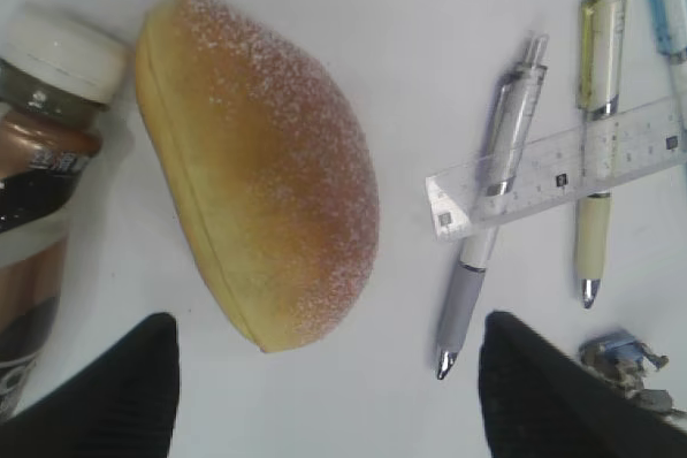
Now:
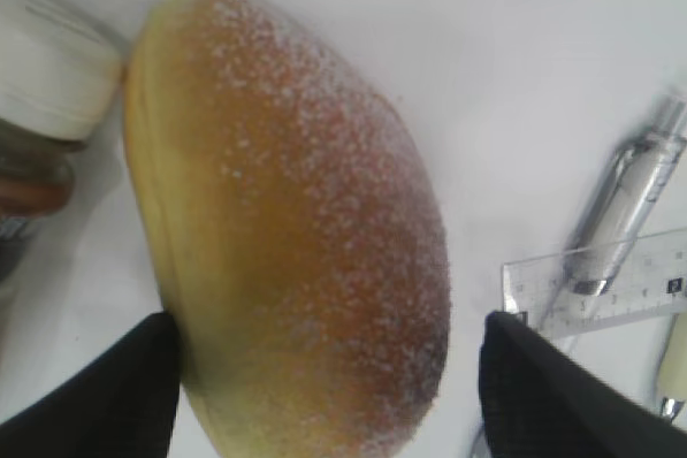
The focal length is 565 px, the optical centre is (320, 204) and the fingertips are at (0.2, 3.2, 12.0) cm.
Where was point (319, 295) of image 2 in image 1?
[284, 168]
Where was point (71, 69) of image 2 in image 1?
[97, 53]
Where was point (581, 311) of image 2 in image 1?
[492, 208]
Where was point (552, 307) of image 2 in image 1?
[469, 207]
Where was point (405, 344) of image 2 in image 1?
[345, 197]
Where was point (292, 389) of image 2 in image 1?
[277, 241]
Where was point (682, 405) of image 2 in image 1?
[598, 284]
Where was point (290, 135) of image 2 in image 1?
[249, 70]
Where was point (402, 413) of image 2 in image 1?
[352, 249]
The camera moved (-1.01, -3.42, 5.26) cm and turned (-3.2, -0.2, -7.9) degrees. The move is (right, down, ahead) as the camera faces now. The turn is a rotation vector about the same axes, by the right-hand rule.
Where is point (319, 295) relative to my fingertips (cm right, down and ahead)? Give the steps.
In image 1: (284, 168)
Lens distortion: small
Without the rotation = (284, 168) rotated by (3.2, 0.2, 7.9) degrees = (293, 132)
Shift in y = 132 - 295 = -163 px
Pixels from centre = 132 - 204 = -72 px
Depth = (focal length * move down - pixels from centre * move ahead) / shift = (565 * (-3.42) - (-72) * 5.26) / (-163) = (-1932.3 - (-378.72)) / (-163) = -1553.58 / (-163) = 9.5 cm
Right of the camera = (x - centre x) * depth / focal length = (319 - 320) * 9.5 / 565 = 0.0 cm
Down from the camera = (y - centre y) * depth / focal length = (295 - 204) * 9.5 / 565 = 1.5 cm
From the fingertips = (right, down, depth) - fingertips = (0.0, 1.5, 9.5) - (0.2, 3.2, 12.0) = (-0.2, -1.7, -2.5) cm
Would closing now pinch that exact spot? no
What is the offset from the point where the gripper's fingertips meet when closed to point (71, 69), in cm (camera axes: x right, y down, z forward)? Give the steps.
In image 1: (97, 53)
Lens distortion: small
Without the rotation = (97, 53) rotated by (3.2, 0.2, 7.9) degrees = (121, -11)
Shift in y = -11 - 69 = -80 px
Pixels from centre = -11 - 204 = -215 px
Depth = (focal length * move down - pixels from centre * move ahead) / shift = (565 * (-3.42) - (-215) * 5.26) / (-80) = (-1932.3 - (-1130.9)) / (-80) = -801.4 / (-80) = 10.0 cm
Right of the camera = (x - centre x) * depth / focal length = (71 - 320) * 10.0 / 565 = -4.4 cm
Down from the camera = (y - centre y) * depth / focal length = (69 - 204) * 10.0 / 565 = -2.4 cm
From the fingertips = (right, down, depth) - fingertips = (-4.4, -2.4, 10.0) - (0.2, 3.2, 12.0) = (-4.6, -5.6, -2.0) cm
Would closing now pinch that exact spot? no
